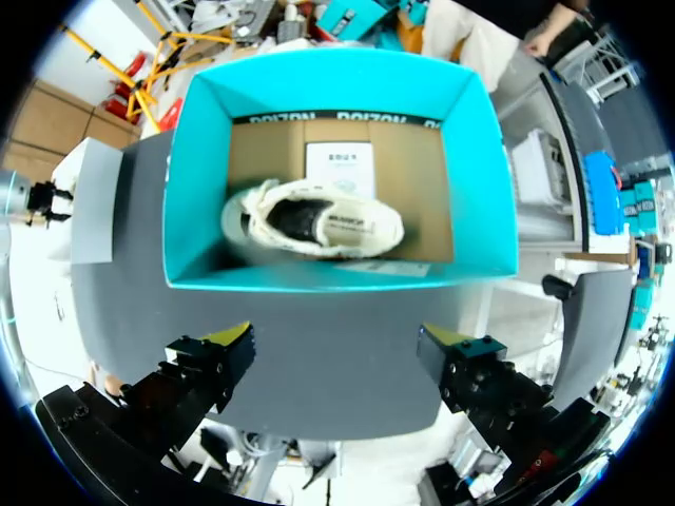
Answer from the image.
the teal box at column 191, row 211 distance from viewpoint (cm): 24.2
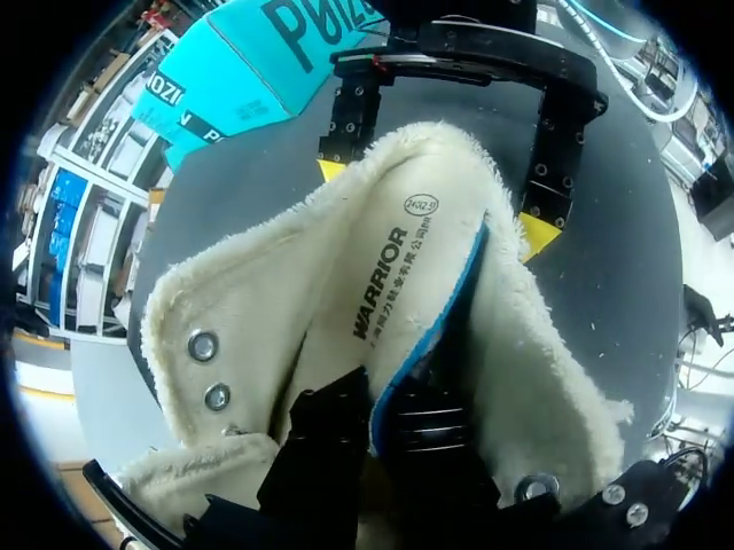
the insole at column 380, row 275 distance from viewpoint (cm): 9.2
